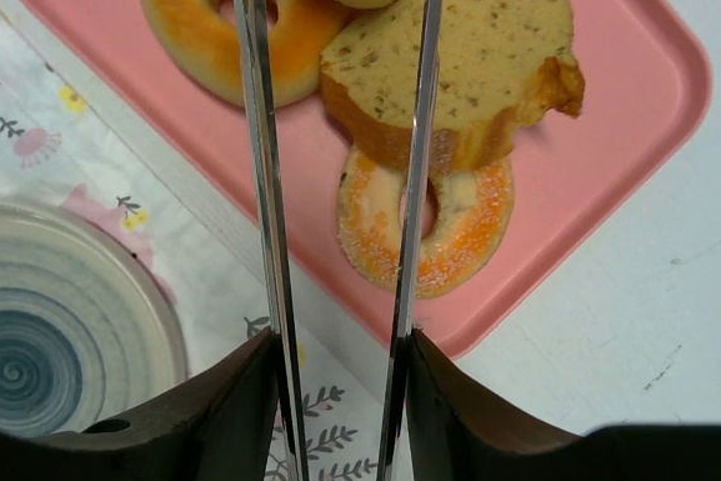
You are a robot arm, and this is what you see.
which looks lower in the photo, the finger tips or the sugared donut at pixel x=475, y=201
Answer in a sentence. In the photo, the finger tips appear lower than the sugared donut at pixel x=475, y=201.
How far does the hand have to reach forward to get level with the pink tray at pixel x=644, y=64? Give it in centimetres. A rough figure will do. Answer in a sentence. The remaining forward travel before the fingers are even with the pink tray at pixel x=644, y=64 is 17 centimetres.
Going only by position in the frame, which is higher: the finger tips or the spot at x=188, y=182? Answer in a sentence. The spot at x=188, y=182 is higher in the frame.
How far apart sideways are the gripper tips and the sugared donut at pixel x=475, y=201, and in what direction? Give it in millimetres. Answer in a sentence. Seen from the wrist camera, the sugared donut at pixel x=475, y=201 is offset from the fingertips by 58 millimetres to the right.
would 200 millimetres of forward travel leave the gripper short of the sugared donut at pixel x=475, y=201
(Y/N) N
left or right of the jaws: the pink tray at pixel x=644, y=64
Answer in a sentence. To bring the tool in line with the pink tray at pixel x=644, y=64, nudge it right.
